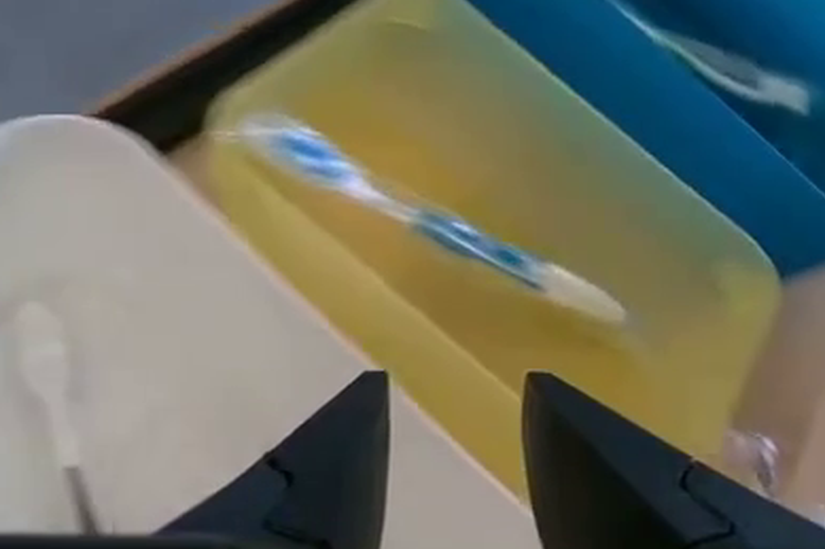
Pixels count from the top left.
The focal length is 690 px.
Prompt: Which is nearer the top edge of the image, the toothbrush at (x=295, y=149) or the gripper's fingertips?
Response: The toothbrush at (x=295, y=149)

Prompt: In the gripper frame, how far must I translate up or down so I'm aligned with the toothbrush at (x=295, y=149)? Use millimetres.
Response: Up by 22 millimetres

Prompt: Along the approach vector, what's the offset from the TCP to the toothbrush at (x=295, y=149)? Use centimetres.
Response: 11 centimetres

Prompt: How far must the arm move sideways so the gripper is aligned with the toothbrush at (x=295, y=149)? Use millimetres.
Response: Left by 39 millimetres

